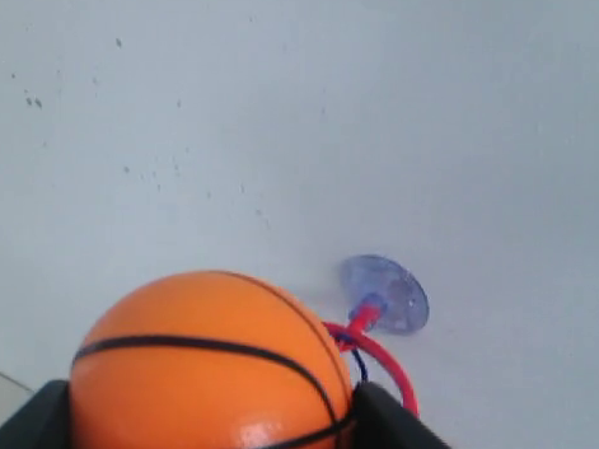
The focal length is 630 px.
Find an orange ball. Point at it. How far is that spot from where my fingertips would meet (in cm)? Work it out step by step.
Where the fingertips would meet: at (212, 426), depth: about 12.0 cm
Orange ball: at (213, 388), depth: about 9.8 cm
Ahead = object depth - fingertip depth = 9.8 - 12.0 = -2.2 cm
Right of the fingertips: about 0.0 cm
Down from the fingertips: about -1.2 cm
Total distance = sqrt(ahead^2 + right^2 + down^2) = sqrt((-2.2)^2 + 0.0^2 + (-1.2)^2) = 2.5 cm
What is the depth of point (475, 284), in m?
0.237
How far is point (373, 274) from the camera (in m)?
0.263
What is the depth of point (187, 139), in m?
0.295
